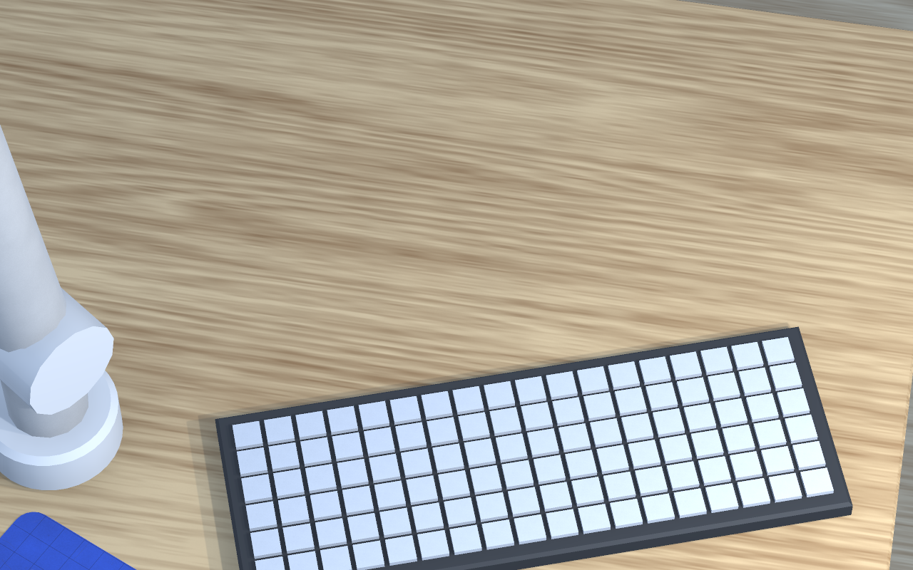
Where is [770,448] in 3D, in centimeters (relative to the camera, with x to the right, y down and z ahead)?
(18.6, 9.7, 182.5)

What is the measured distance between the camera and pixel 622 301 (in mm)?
1905

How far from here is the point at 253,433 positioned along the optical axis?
183.2cm

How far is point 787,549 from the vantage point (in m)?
1.800

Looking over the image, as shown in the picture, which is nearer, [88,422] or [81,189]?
[88,422]

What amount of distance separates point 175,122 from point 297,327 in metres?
0.182

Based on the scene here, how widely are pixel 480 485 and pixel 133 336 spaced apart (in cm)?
24.4

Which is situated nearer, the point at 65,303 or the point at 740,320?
the point at 65,303

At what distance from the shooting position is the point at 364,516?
1.797 metres

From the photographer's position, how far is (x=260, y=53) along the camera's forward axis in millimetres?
2025

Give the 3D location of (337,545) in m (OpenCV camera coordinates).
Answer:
(-0.069, 0.151, 1.790)

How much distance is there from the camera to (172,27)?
203.9 cm

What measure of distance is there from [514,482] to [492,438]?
35 mm

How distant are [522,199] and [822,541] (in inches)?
12.03

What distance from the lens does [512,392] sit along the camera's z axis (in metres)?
1.847

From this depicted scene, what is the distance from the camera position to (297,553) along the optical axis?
1787mm
